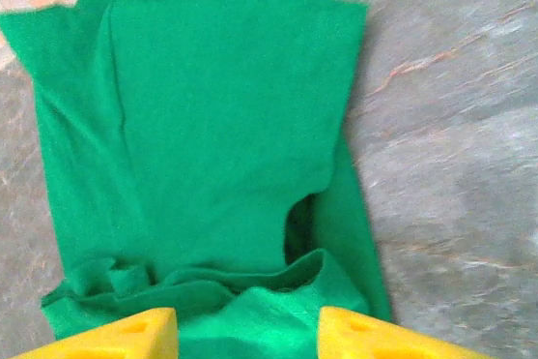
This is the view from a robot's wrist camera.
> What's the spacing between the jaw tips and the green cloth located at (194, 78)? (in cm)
16.2 centimeters.
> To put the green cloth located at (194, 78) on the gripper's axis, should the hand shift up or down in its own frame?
Up.
